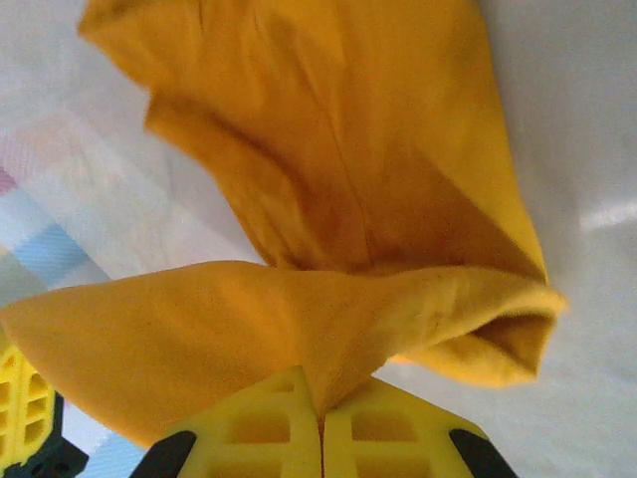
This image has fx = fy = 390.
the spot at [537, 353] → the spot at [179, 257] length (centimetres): 36.3
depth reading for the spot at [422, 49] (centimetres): 15.0
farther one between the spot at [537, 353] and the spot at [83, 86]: spot at [83, 86]
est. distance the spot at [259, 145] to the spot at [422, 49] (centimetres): 11.9
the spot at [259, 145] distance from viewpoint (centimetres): 24.1
